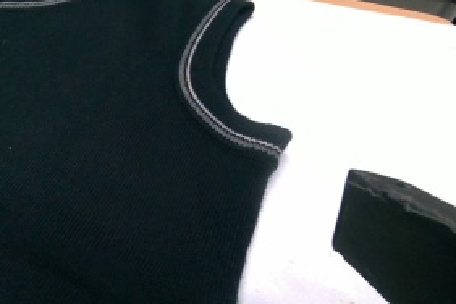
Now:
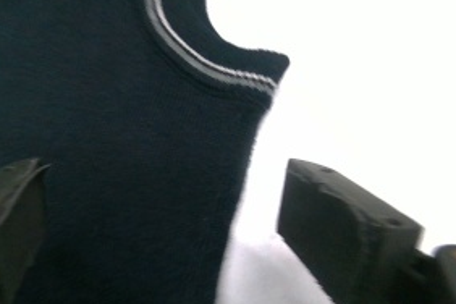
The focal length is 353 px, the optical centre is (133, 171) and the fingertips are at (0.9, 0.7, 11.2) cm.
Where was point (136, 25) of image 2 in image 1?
[172, 96]
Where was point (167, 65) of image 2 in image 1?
[196, 128]
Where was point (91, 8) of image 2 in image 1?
[135, 79]
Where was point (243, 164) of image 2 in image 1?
[256, 207]
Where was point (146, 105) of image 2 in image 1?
[178, 157]
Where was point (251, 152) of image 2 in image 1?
[262, 200]
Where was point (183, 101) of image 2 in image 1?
[208, 156]
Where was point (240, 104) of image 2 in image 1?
[253, 163]
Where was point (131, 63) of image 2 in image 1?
[167, 125]
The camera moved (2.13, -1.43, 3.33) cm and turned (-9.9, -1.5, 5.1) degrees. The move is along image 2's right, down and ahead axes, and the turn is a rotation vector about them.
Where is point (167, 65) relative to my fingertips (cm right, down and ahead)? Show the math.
Same point in image 1: (196, 128)
Lens distortion: small
Without the rotation = (196, 128) rotated by (9.9, 1.5, -5.1) degrees = (201, 58)
Parallax in x = 201 - 167 = 34 px
Pixels from centre = 201 - 133 = 68 px
Depth = (focal length * move right - pixels from centre * move ahead) / parallax = (353 * 2.13 - 68 * 3.33) / 34 = (751.89 - 226.44) / 34 = 525.45 / 34 = 15.5 cm
Right of the camera = (x - centre x) * depth / focal length = (167 - 133) * 15.5 / 353 = 1.5 cm
Down from the camera = (y - centre y) * depth / focal length = (65 - 171) * 15.5 / 353 = -4.7 cm
Offset = (right, down, depth) - fingertips = (1.5, -4.7, 15.5) - (0.9, 0.7, 11.2) = (0.6, -5.4, 4.3) cm
Between the fingers? no
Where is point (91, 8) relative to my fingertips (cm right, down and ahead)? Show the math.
Same point in image 1: (135, 79)
Lens distortion: small
Without the rotation = (135, 79) rotated by (9.9, 1.5, -5.1) degrees = (133, 10)
Parallax in x = 133 - 91 = 42 px
Pixels from centre = 133 - 133 = 0 px
Depth = (focal length * move right - pixels from centre * move ahead) / parallax = (353 * 2.13 - 0 * 3.33) / 42 = (751.89 - 0) / 42 = 751.89 / 42 = 17.9 cm
Right of the camera = (x - centre x) * depth / focal length = (91 - 133) * 17.9 / 353 = -2.1 cm
Down from the camera = (y - centre y) * depth / focal length = (8 - 171) * 17.9 / 353 = -8.3 cm
Offset = (right, down, depth) - fingertips = (-2.1, -8.3, 17.9) - (0.9, 0.7, 11.2) = (-3.0, -9.0, 6.7) cm
Between the fingers? no
